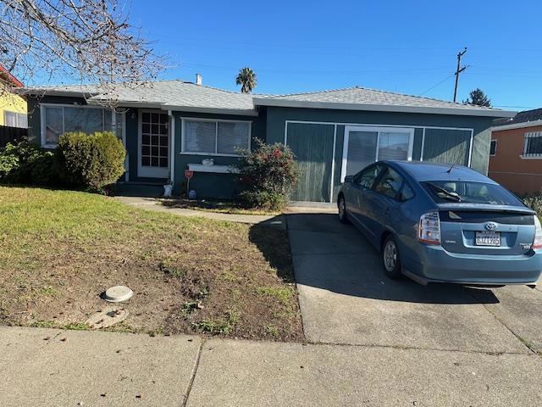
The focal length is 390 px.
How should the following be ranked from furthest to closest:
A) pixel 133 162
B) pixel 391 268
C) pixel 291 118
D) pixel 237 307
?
pixel 133 162, pixel 291 118, pixel 391 268, pixel 237 307

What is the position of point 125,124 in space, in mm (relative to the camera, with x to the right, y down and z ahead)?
(-4811, -2623, 13000)

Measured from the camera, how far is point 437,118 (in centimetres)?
1092

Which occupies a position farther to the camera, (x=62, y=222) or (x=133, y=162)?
(x=133, y=162)

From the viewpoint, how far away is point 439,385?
305 centimetres

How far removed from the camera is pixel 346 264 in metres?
5.79

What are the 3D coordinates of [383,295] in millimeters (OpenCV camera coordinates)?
(1374, 1125, 4805)

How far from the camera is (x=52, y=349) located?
327 centimetres

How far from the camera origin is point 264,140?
1191 cm

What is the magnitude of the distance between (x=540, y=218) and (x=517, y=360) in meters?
8.49

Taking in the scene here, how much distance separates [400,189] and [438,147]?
251 inches

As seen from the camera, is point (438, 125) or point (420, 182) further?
point (438, 125)

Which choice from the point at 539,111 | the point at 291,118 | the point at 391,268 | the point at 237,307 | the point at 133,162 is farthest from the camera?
the point at 539,111

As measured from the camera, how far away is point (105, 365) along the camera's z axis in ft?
10.2

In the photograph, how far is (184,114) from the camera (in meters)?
11.7

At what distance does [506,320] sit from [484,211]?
1.21 metres

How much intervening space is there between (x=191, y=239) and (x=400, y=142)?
7.22 m

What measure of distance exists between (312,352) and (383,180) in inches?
141

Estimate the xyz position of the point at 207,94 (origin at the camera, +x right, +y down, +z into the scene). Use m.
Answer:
(-2.29, -3.96, 14.27)

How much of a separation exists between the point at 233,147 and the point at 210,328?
8.81m

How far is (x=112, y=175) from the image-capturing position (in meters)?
10.8

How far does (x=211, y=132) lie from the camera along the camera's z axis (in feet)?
39.3

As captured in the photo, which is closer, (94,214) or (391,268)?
(391,268)
